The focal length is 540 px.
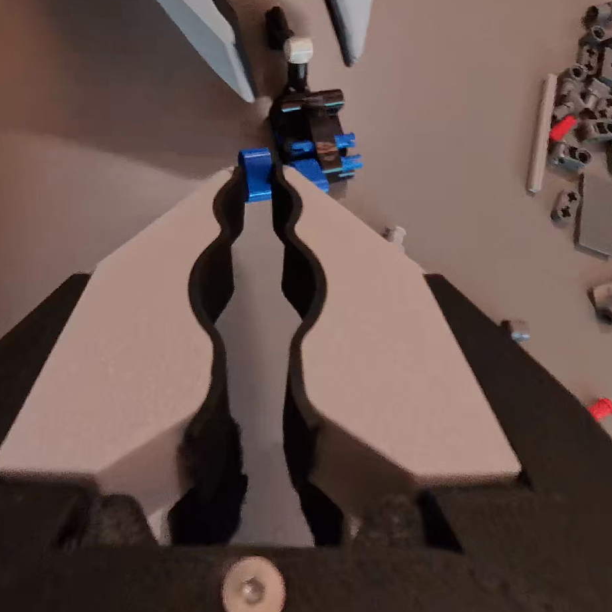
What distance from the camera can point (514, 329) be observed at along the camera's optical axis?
19.5 cm

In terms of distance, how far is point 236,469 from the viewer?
0.172 metres

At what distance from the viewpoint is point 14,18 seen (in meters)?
0.163

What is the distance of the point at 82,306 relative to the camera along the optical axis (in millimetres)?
85

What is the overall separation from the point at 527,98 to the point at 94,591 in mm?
235

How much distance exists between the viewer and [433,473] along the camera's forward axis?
69 millimetres

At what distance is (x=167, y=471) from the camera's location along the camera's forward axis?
7.2 centimetres

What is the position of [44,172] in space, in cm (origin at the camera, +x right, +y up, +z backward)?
(-8.5, 4.3, -16.2)

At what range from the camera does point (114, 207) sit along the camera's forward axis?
0.168 m

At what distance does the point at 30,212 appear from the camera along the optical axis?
6.28 inches

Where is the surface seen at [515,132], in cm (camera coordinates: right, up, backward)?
(8.6, 7.3, -22.0)

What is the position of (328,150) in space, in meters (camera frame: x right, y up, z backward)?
(0.007, 0.054, -0.178)

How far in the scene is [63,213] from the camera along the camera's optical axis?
0.534ft
